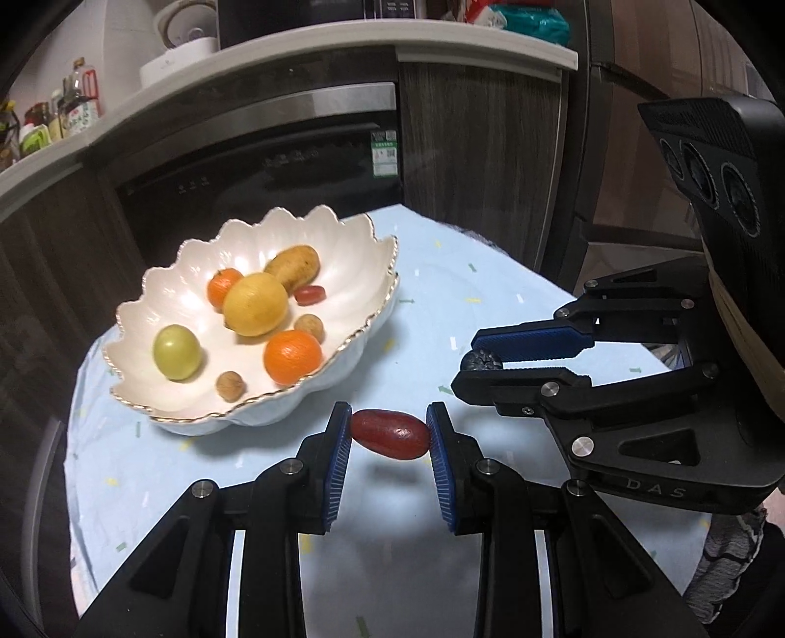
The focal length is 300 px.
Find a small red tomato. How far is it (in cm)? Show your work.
Location: (393, 435)
Opposite edges: (386, 456), (393, 411)
Span in pixels = √((393 - 386)² + (456 - 411)²) = 46 px
True span ≈ 1.8 cm
Distance = focal length × true span / span in pixels = 300 × 1.8 / 46 = 11.7 cm
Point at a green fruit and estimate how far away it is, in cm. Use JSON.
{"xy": [175, 348], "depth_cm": 20.6}
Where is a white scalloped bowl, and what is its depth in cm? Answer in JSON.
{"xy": [358, 275], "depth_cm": 29.5}
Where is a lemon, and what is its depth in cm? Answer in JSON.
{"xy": [257, 302], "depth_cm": 23.6}
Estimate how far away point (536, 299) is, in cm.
28.4
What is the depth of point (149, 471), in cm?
16.5
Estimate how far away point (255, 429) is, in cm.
20.3
